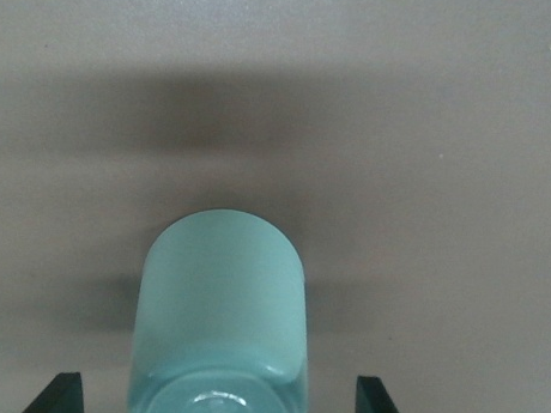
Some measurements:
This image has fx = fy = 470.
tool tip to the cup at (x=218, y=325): 0.039m
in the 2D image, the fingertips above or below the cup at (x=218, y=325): below
